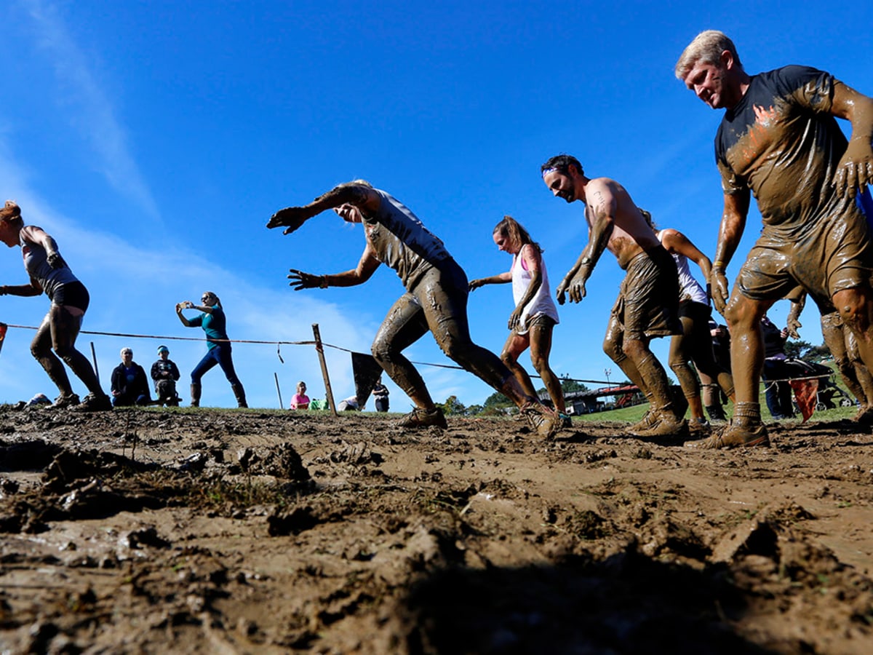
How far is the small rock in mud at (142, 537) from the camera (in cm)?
185.4
